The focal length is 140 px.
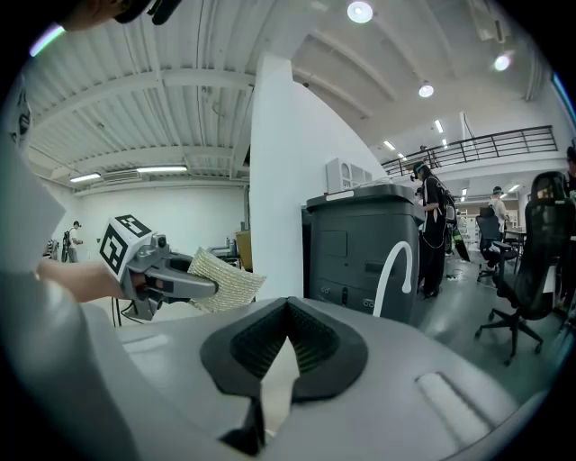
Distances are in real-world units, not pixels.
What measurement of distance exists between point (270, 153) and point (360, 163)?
7.507ft

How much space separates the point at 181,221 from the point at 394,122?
7.79 meters

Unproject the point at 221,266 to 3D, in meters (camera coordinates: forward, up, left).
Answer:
(0.178, -0.051, 0.094)

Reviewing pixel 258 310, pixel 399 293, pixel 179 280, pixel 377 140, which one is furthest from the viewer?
pixel 377 140

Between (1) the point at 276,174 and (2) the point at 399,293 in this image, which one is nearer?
(2) the point at 399,293

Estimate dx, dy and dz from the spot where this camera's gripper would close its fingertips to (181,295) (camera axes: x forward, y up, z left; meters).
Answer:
(0.044, -0.038, 0.142)

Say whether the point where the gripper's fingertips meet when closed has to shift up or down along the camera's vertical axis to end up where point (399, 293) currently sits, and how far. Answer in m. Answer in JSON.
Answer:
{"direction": "down", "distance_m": 0.187}

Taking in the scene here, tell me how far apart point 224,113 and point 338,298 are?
8.132 feet

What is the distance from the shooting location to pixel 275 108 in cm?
64.9

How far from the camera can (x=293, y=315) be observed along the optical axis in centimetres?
9.1

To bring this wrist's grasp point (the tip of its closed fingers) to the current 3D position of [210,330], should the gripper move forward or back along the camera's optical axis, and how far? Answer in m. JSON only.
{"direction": "back", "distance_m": 0.055}

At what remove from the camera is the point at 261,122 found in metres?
0.62

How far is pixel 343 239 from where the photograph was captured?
577 millimetres

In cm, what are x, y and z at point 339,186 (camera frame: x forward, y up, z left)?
(177.5, 60.5, -71.5)

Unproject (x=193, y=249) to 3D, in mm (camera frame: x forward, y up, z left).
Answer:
(3205, -521, 2521)

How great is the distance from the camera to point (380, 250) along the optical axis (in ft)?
1.51

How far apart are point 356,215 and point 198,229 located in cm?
384.9

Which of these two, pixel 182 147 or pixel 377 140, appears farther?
pixel 377 140

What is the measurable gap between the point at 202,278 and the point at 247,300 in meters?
0.08

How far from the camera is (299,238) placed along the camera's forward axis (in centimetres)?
71.8

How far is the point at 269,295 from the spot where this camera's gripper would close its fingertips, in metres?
0.69

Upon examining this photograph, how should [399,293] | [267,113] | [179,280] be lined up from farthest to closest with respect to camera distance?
[267,113], [399,293], [179,280]

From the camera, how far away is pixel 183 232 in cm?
310.0

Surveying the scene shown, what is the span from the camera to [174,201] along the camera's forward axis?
9.820ft

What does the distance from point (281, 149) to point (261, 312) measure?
767 millimetres

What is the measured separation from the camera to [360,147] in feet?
7.66

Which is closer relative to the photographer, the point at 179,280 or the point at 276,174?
the point at 179,280
